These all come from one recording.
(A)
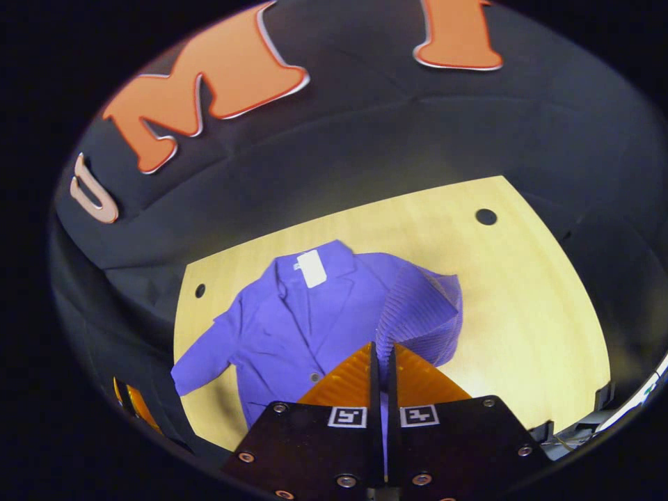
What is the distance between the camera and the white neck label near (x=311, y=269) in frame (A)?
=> 0.493 m
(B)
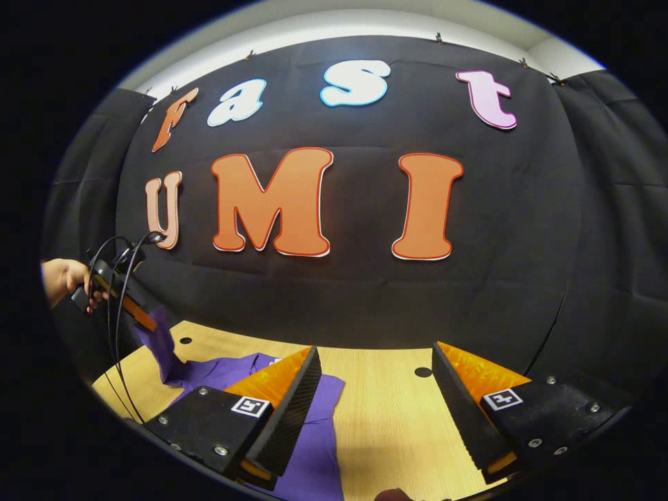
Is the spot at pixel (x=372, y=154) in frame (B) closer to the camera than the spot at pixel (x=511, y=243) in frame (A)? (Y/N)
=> N
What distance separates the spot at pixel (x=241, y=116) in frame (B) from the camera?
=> 0.506 m
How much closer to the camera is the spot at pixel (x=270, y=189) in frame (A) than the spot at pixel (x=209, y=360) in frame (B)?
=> 0.087 m
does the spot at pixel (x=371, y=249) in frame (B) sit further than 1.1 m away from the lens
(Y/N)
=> N
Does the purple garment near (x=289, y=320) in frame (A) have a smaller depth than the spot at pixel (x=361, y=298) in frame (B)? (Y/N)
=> Y
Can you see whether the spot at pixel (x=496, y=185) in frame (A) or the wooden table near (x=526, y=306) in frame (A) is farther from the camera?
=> the spot at pixel (x=496, y=185) in frame (A)
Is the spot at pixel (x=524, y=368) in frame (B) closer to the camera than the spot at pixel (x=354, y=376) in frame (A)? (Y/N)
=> N
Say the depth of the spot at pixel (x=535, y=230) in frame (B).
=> 0.467 m
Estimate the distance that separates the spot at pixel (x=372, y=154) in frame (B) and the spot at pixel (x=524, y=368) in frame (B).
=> 1.092 m
